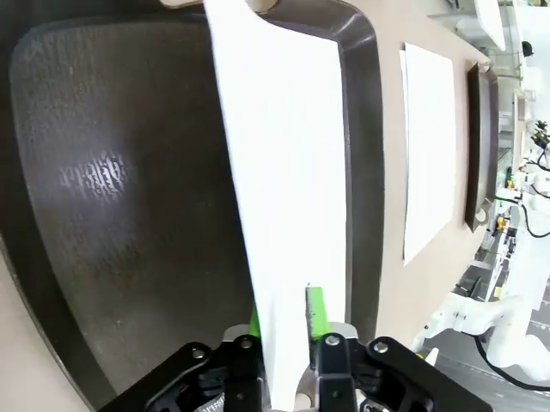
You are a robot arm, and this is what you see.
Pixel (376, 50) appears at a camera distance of 23.6 cm.
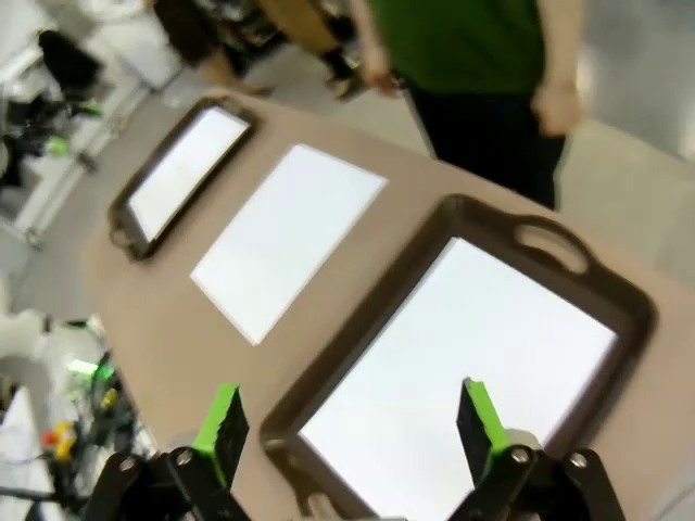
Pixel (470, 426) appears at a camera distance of 12.9 cm.
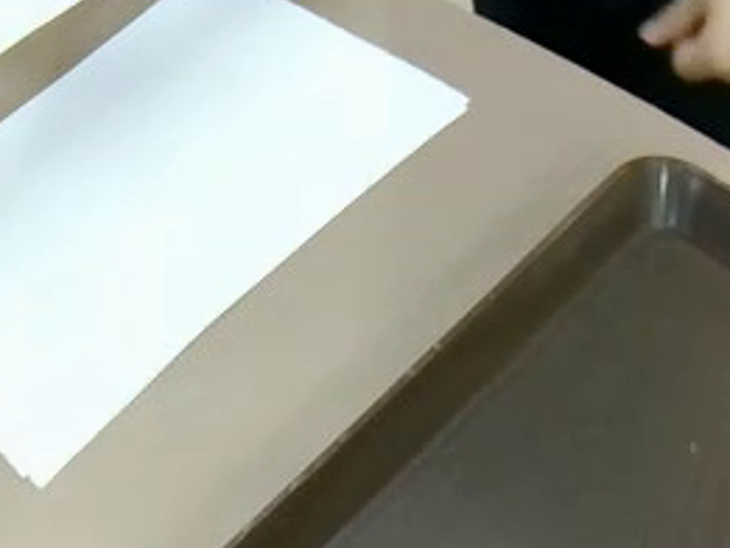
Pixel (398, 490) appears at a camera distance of 40.4 cm.
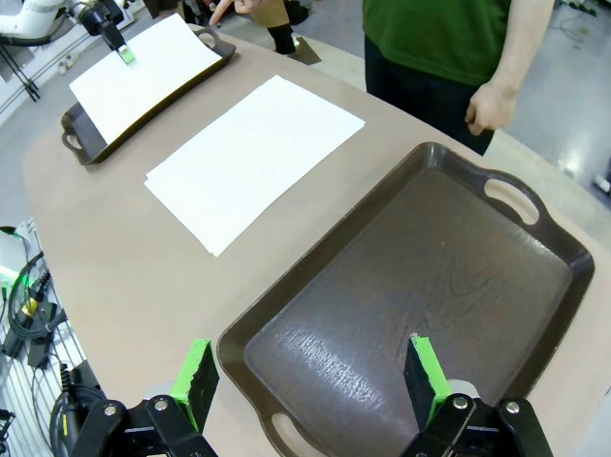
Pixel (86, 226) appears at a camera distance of 52.0 cm.
